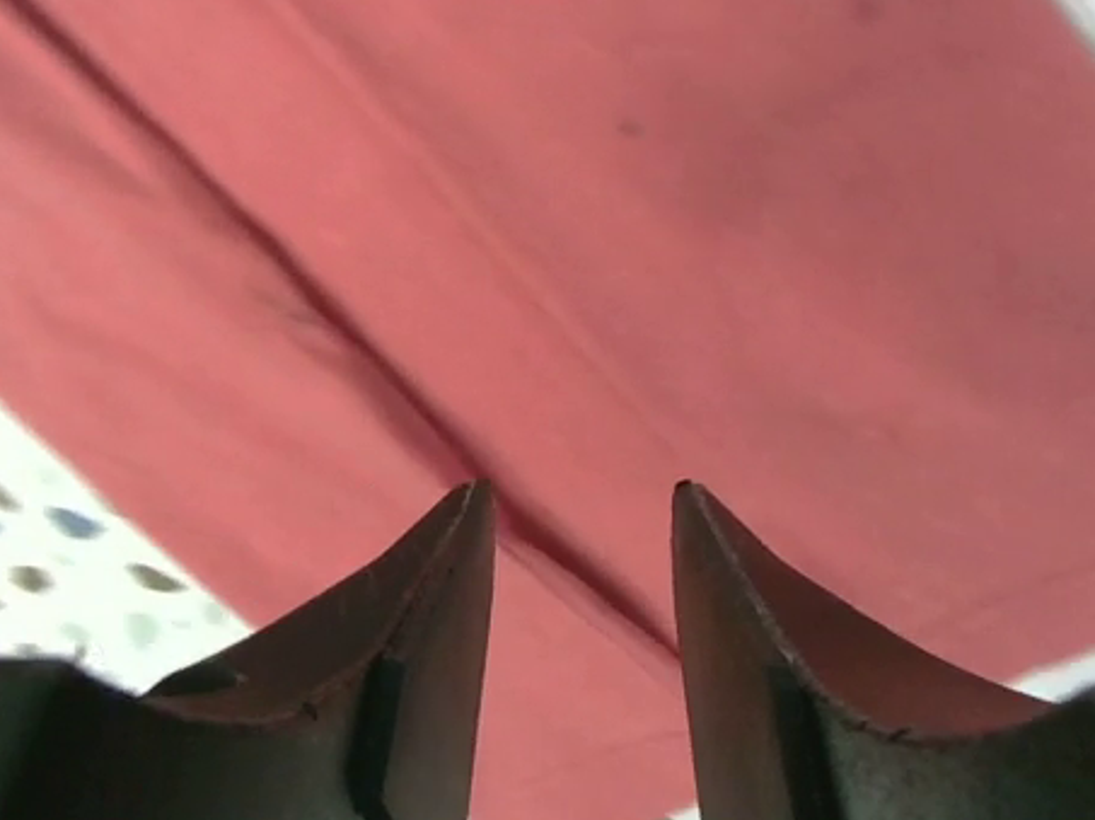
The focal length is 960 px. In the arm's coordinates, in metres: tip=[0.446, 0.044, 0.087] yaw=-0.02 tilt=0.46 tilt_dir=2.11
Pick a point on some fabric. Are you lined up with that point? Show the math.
Fabric: at (593, 148)
Spot straight below the gripper: (667, 313)
Gap right in the image ~ -0.018 m
Gap up in the image ~ 0.036 m
Image right, in the arm's axes = (cos(yaw), sin(yaw)) = (cos(-0.02), sin(-0.02)) = (1.000, -0.020)
Image up, in the arm's axes = (-sin(yaw), cos(yaw)) = (0.020, 1.000)
Move = gap right * image right + gap up * image up = -0.018 * (1.000, -0.020) + 0.036 * (0.020, 1.000) = (-0.017, 0.036) m
New position = tip + move = (0.446, 0.044) + (-0.017, 0.036) = (0.429, 0.080) m
Length of the move = sqrt((-0.017)**2 + 0.036**2) = 0.040 m
Lined up (within 0.02 m)? 0.040 >= 0.02, so no
